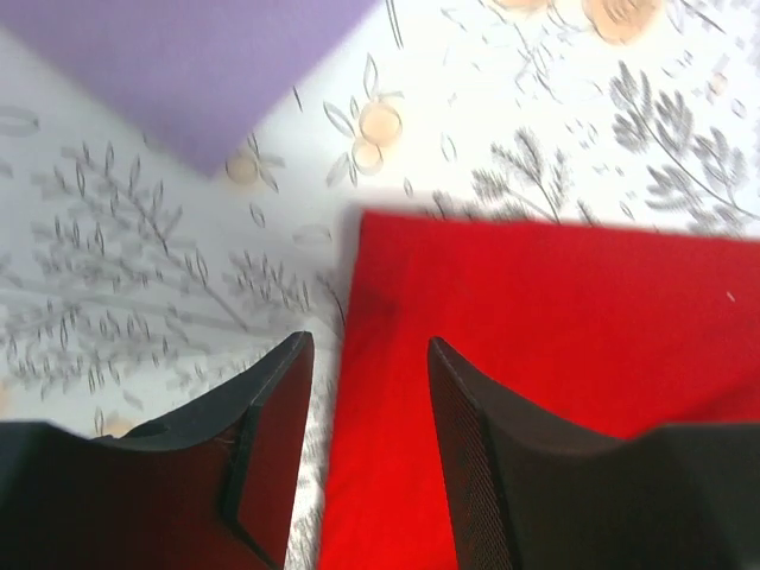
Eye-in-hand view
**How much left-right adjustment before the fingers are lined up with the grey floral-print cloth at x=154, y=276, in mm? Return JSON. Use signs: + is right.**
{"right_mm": -62}

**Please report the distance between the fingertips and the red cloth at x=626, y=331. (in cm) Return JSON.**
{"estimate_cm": 12.8}

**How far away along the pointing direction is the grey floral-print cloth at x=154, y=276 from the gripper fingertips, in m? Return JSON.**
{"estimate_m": 0.007}

